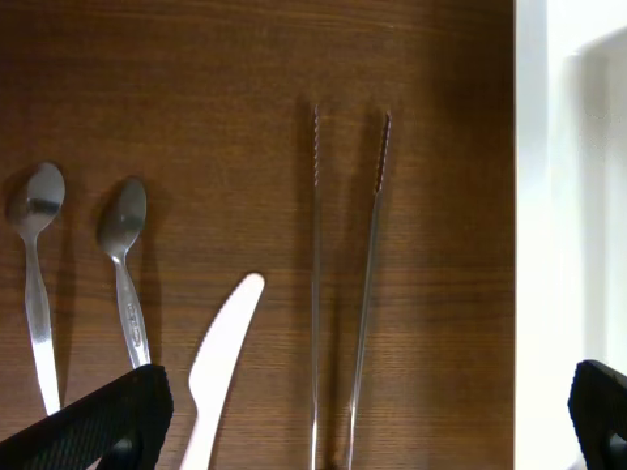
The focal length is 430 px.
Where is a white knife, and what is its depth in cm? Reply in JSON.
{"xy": [210, 374], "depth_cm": 23.7}
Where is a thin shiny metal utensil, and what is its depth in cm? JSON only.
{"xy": [37, 201], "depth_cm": 22.9}
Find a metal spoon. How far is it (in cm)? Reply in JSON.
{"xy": [124, 216], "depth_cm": 23.3}
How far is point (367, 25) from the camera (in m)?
0.248
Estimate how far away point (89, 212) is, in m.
0.233
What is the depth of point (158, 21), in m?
0.238
